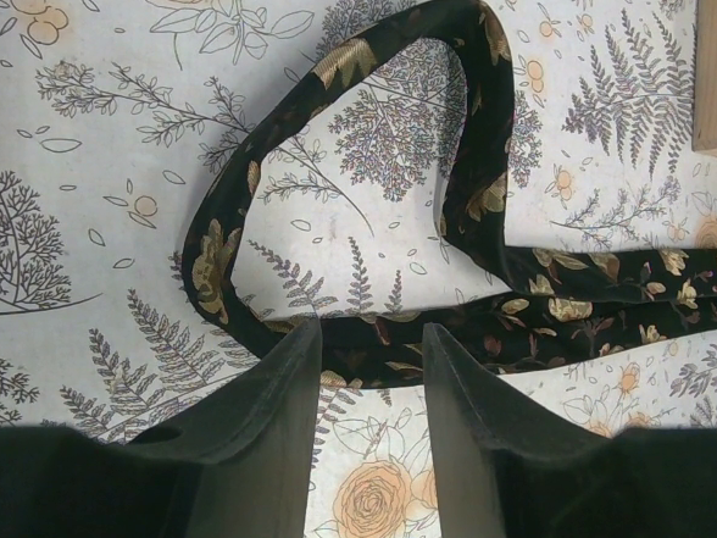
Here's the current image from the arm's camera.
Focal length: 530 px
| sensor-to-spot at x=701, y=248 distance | 33.7 centimeters |
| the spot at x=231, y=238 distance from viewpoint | 19.1 centimeters |
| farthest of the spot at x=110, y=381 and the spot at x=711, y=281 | the spot at x=711, y=281 |
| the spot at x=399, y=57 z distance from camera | 23.1 centimeters |
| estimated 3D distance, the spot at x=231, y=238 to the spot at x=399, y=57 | 11.2 centimeters |
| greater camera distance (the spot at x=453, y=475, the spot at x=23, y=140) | the spot at x=23, y=140 |
